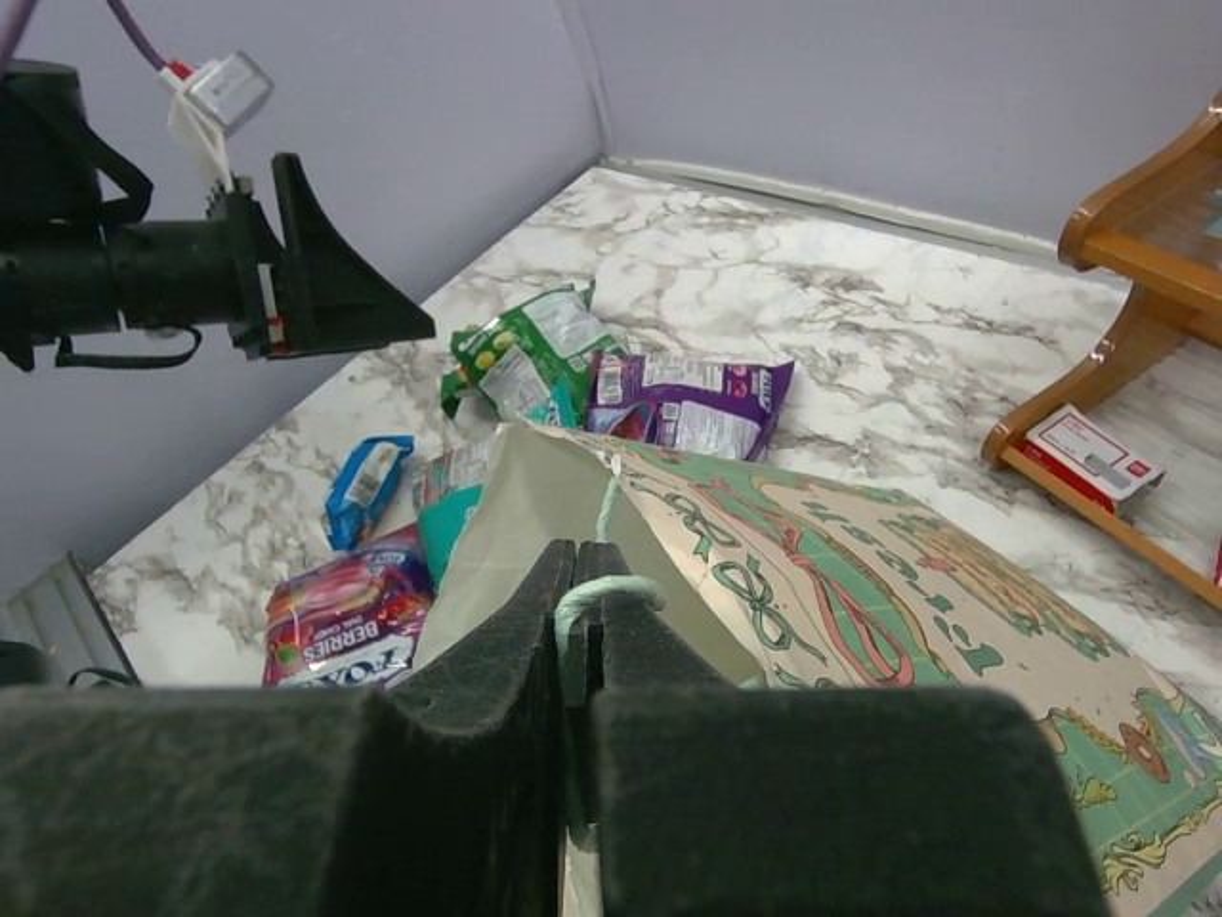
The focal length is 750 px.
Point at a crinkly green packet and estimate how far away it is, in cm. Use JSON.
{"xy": [537, 344], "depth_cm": 59.7}
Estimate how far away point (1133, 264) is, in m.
0.361
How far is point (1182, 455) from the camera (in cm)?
45.8
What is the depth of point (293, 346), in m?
0.389
